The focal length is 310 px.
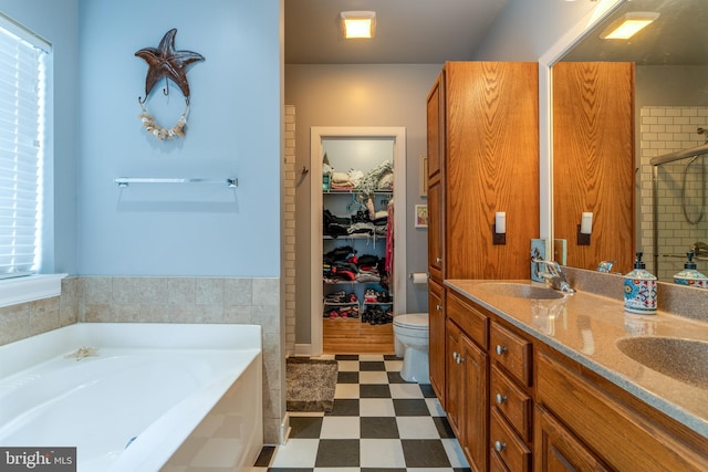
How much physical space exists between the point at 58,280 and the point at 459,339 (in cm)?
206

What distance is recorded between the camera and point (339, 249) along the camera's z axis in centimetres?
379

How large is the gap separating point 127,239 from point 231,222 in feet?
1.95

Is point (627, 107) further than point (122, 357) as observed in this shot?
No

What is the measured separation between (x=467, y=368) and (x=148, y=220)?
71.8 inches

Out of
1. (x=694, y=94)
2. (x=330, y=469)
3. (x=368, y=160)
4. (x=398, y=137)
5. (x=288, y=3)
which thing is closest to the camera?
(x=694, y=94)

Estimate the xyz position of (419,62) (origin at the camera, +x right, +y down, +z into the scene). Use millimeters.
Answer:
(594, -1568, 2820)

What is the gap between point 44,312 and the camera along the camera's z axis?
5.08 ft

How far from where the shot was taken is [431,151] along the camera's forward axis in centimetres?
209

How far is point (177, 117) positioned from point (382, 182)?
225 centimetres

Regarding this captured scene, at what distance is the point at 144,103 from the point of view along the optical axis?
1723 mm

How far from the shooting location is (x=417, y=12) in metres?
2.18

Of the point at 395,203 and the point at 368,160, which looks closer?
the point at 395,203

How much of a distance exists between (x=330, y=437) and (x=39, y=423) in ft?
4.13

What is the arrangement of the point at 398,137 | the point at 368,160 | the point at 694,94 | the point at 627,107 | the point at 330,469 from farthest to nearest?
1. the point at 368,160
2. the point at 398,137
3. the point at 330,469
4. the point at 627,107
5. the point at 694,94

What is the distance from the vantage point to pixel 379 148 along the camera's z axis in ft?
14.2

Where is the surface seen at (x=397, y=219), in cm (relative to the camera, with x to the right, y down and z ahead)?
(40, -15, 284)

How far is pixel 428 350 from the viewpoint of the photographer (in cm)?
225

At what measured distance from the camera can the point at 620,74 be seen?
1.28 meters

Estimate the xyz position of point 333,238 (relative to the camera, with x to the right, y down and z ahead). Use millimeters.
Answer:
(-234, 25, 3578)

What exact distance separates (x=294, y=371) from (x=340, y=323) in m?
1.05

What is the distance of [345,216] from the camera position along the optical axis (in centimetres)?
389

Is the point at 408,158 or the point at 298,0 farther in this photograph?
the point at 408,158
